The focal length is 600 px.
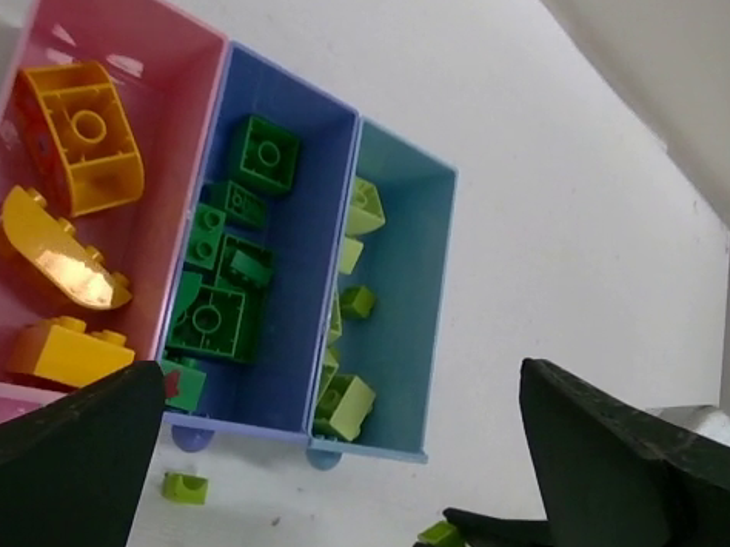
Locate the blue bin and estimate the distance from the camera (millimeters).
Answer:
(311, 161), 328 millimeters

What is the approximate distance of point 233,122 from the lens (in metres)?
0.331

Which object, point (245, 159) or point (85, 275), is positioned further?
point (245, 159)

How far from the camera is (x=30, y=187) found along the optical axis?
269 millimetres

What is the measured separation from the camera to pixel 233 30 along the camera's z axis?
0.354 m

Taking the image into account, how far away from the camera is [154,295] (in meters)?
0.240

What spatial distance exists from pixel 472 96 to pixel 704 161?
0.406 meters

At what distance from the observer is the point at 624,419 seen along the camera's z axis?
0.100 m

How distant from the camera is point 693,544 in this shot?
7.2 centimetres

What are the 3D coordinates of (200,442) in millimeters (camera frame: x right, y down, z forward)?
(-74, 77, 268)

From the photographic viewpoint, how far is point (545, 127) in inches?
21.58

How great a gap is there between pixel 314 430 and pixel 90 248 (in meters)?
0.153

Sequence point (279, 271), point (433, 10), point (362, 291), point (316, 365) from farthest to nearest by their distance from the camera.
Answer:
point (433, 10)
point (362, 291)
point (279, 271)
point (316, 365)

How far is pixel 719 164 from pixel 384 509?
0.614m

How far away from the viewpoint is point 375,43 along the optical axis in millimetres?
426

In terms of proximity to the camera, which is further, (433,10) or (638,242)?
(638,242)

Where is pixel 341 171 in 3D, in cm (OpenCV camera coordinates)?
(-1.2, -5.0, 30.3)

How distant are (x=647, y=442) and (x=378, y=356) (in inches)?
10.60
